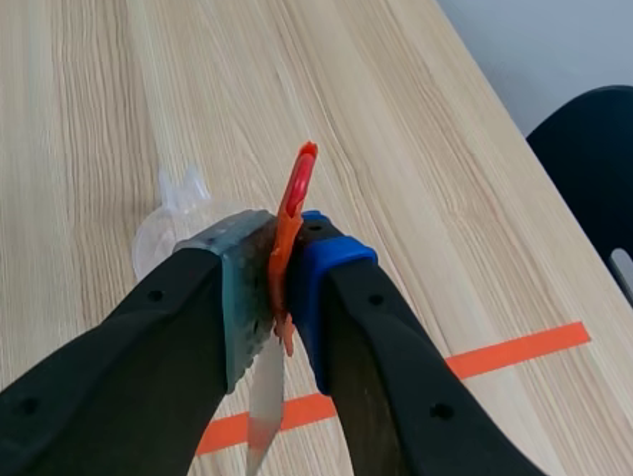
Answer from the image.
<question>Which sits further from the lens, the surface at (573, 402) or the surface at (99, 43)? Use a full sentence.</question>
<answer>Between the surface at (573, 402) and the surface at (99, 43), the one that lies farther from the camera is the surface at (99, 43).</answer>
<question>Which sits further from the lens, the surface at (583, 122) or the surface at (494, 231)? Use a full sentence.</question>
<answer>Between the surface at (583, 122) and the surface at (494, 231), the one that lies farther from the camera is the surface at (583, 122).</answer>
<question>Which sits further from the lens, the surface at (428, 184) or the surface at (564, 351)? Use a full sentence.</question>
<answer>Between the surface at (428, 184) and the surface at (564, 351), the one that lies farther from the camera is the surface at (428, 184).</answer>
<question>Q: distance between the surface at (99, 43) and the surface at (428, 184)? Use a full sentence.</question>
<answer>As the crow flies, the surface at (99, 43) to the surface at (428, 184) is 14.3 inches.</answer>
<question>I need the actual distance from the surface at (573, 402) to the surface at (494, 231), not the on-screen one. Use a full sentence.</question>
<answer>The distance from the surface at (573, 402) to the surface at (494, 231) is 6.6 inches.</answer>
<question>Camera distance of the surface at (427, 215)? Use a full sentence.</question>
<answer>The camera sees the surface at (427, 215) at a depth of 20.9 inches.</answer>
